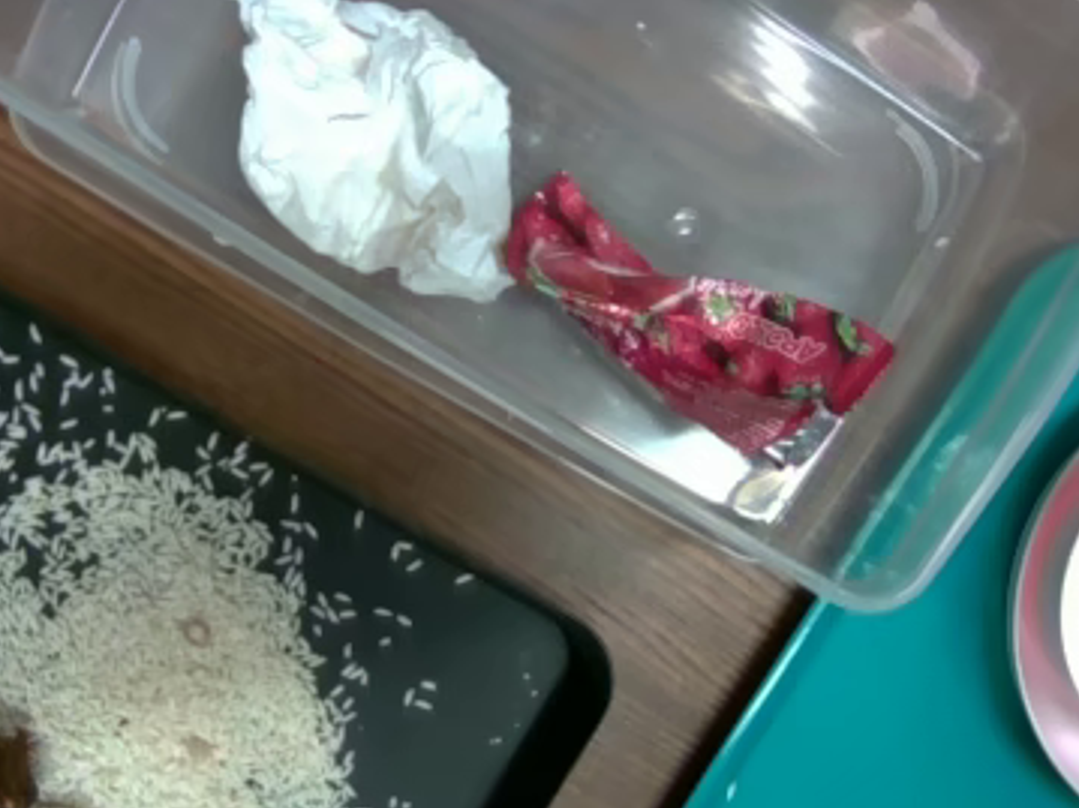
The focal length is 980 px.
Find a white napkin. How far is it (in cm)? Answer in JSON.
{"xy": [377, 100], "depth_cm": 30.6}
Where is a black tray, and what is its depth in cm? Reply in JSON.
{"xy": [479, 761], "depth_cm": 36.5}
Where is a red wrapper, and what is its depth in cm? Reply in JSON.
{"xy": [752, 355], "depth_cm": 30.7}
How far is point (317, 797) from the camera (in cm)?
36.1
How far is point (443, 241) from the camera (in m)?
0.307
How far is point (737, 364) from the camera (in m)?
0.309
